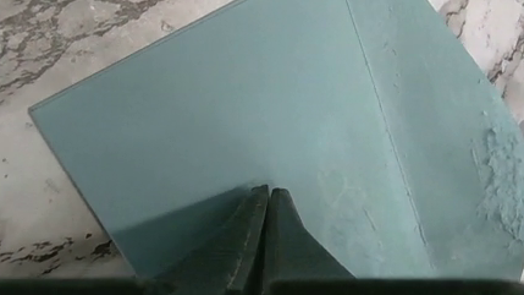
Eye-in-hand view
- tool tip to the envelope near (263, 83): 4 centimeters
